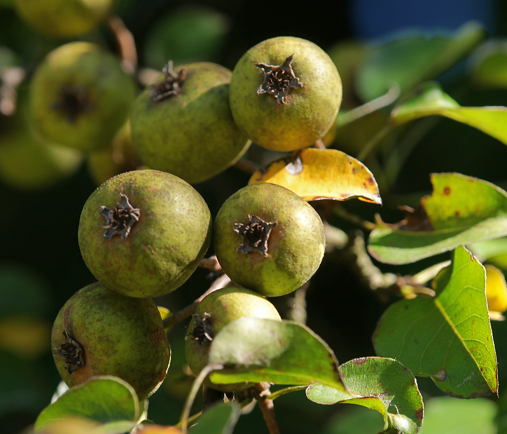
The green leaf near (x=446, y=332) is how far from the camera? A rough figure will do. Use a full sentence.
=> The estimated depth of the green leaf near (x=446, y=332) from the camera is 19 cm.
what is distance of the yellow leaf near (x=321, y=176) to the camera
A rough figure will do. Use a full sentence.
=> The yellow leaf near (x=321, y=176) appears at a camera distance of 19 cm.
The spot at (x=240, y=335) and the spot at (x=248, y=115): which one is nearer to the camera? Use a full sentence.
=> Depth-wise, of the spot at (x=240, y=335) and the spot at (x=248, y=115), the nearer is the spot at (x=240, y=335).
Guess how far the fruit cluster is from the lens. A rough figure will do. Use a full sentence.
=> Measured from the camera, the fruit cluster is 17 cm away.
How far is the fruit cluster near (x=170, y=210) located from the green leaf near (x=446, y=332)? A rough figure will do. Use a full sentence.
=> distance from the fruit cluster near (x=170, y=210) to the green leaf near (x=446, y=332) is roughly 8 cm
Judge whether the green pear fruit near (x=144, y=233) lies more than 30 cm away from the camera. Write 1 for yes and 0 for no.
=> 0
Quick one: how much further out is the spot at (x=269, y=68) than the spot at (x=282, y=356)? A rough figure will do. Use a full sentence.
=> Along the optical axis, the spot at (x=269, y=68) is offset behind the spot at (x=282, y=356) by 3 cm.
